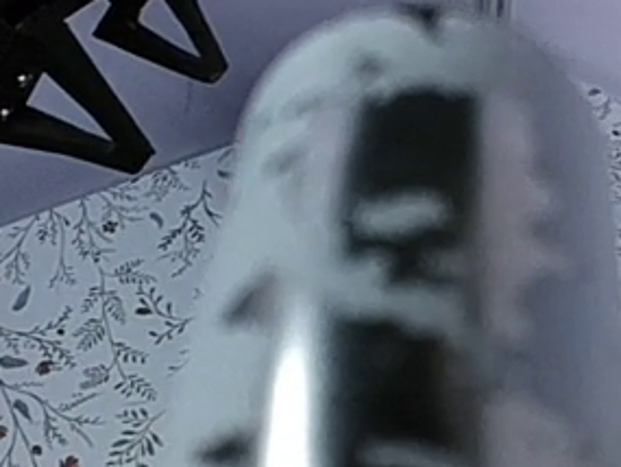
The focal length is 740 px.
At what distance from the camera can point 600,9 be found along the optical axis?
663mm

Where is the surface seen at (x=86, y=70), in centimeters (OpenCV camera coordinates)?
(-9.2, -6.4, 28.6)

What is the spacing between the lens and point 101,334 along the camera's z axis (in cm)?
49.4

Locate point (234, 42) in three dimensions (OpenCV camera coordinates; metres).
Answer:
(-0.073, -0.176, 0.674)

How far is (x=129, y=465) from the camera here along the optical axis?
41.4 cm

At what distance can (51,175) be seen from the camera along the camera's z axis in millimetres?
674

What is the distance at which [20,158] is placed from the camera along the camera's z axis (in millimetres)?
648

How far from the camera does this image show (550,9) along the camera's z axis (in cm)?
72.7

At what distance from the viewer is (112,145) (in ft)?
1.014

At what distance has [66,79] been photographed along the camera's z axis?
28.2cm

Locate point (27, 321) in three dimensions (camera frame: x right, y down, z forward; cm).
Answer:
(-20.4, 6.5, 50.7)

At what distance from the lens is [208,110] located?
2.293 ft
